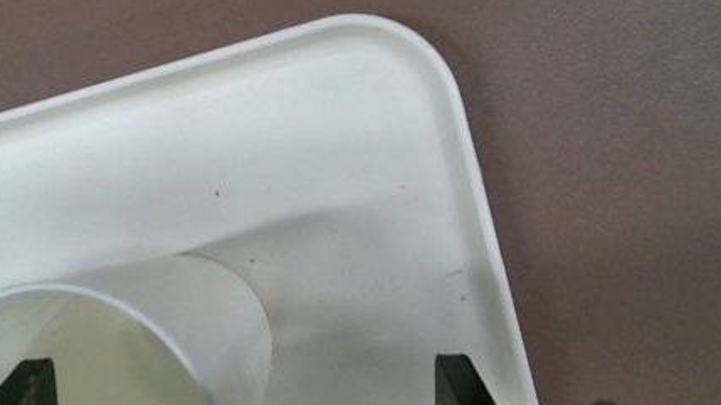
- left or right from the jaws to the cup at pixel <110, 389>: Left
- the tray at pixel <336, 128> horizontal offset from tool tip: 2.7 centimeters to the right
- the tray at pixel <336, 128> vertical offset from gripper line, tool frame: 5.5 centimeters up
- Own-frame vertical end effector shift toward the cup at pixel <110, 389>: Down
